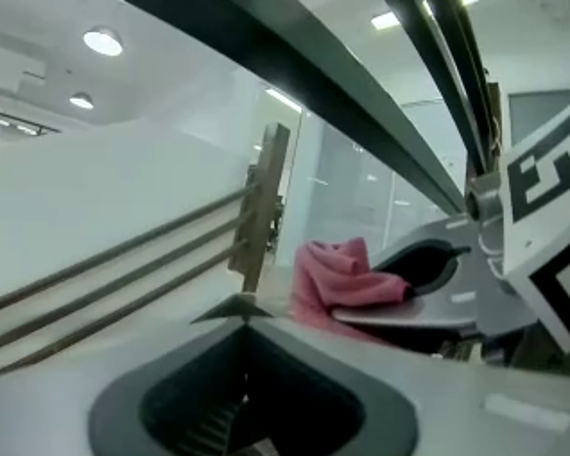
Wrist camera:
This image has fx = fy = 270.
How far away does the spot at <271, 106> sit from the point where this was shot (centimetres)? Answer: Close to 315.7 centimetres.
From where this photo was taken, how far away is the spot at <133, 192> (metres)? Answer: Close to 1.262 metres.
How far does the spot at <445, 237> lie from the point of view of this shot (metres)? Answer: It's about 0.177 metres away.
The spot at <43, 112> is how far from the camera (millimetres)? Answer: Looks like 4252 millimetres.
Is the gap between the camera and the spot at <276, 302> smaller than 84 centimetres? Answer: no
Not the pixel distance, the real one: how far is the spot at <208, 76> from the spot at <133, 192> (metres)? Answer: Around 2.333 metres, point to point.
